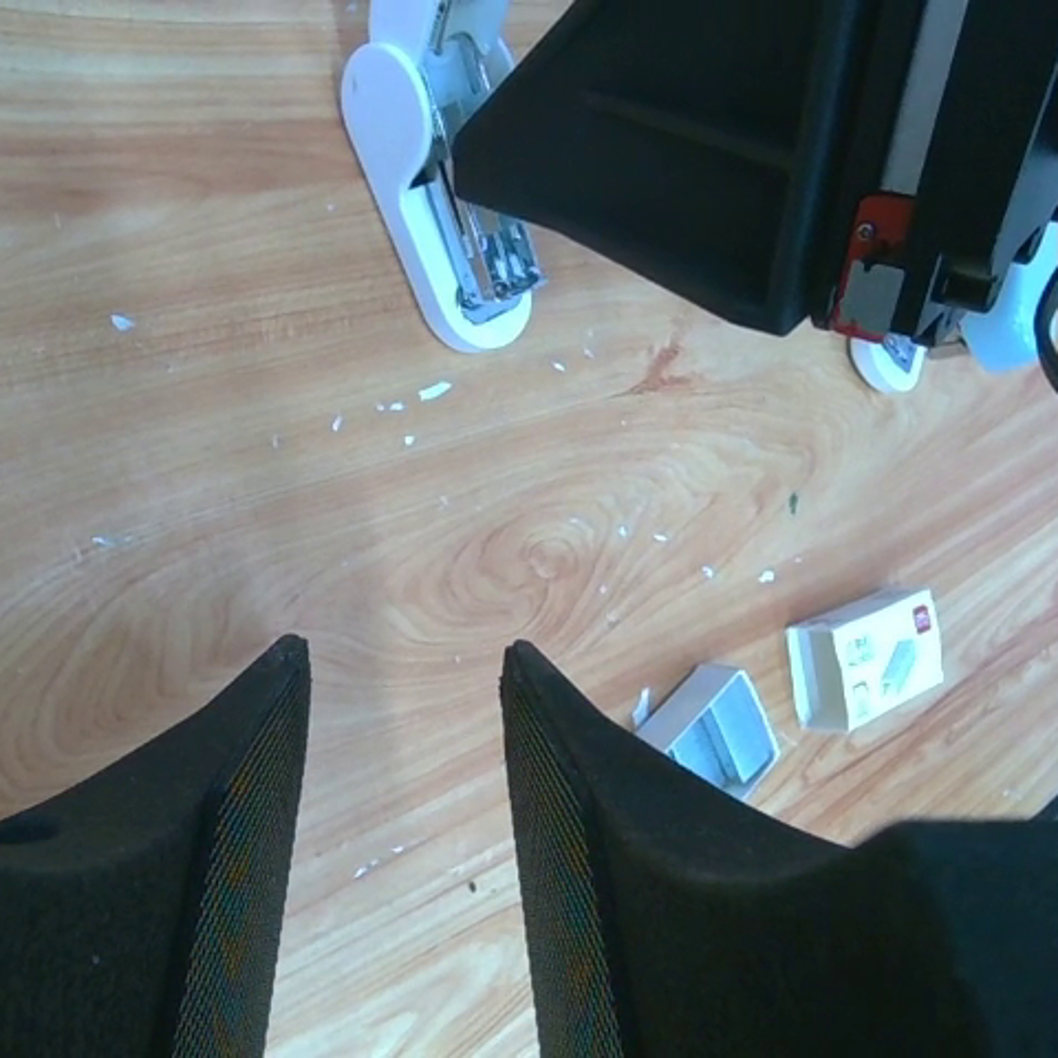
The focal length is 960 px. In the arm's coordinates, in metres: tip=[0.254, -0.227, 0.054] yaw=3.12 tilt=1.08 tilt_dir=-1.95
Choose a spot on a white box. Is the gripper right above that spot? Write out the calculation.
White box: at (867, 649)
Where the gripper would land: (272, 649)
Error right in the image ≈ 0.181 m
Error up in the image ≈ 0.001 m
Image right, in the arm's axes = (cos(yaw), sin(yaw)) = (cos(3.12), sin(3.12)) = (-1.000, 0.022)
Image up, in the arm's axes = (-sin(yaw), cos(yaw)) = (-0.022, -1.000)
Move = error right * image right + error up * image up = 0.181 * (-1.000, 0.022) + 0.001 * (-0.022, -1.000) = (-0.181, 0.003) m
Target = tip + move = (0.254, -0.227) + (-0.181, 0.003) = (0.073, -0.224) m
Distance to move = sqrt((-0.181)^2 + 0.003^2) = 0.181 m
Lined up (within 0.02 m)? 0.181 >= 0.02, so no
